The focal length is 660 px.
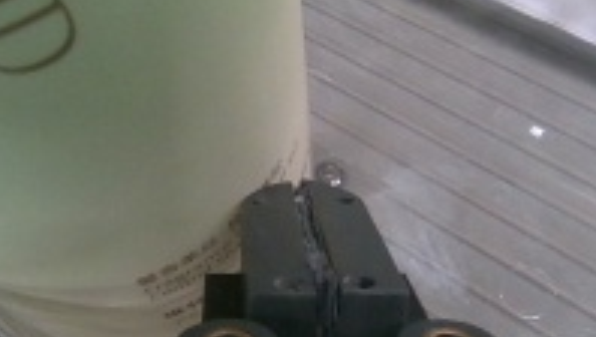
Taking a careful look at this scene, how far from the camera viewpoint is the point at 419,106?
18.2 centimetres

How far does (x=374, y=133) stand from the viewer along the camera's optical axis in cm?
17.9

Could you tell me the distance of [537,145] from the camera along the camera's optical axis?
176mm

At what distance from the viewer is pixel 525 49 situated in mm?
188

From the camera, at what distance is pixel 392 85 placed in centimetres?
18.6

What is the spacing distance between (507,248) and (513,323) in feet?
0.061

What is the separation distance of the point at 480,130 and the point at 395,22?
1.64 inches

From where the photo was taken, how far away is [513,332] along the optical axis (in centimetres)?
15.4

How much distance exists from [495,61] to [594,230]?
53 mm

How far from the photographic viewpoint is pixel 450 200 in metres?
0.170

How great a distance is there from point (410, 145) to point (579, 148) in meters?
0.042

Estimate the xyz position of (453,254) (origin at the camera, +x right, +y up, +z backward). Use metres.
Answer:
(0.037, -0.021, -0.163)

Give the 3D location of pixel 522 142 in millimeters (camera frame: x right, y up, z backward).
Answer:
(58, 6, -176)

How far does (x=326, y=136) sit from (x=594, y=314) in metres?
0.078

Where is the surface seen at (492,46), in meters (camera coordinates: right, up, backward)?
(0.054, 0.034, -0.190)

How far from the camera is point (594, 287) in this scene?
15.8 cm

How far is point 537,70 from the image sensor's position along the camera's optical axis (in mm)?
185
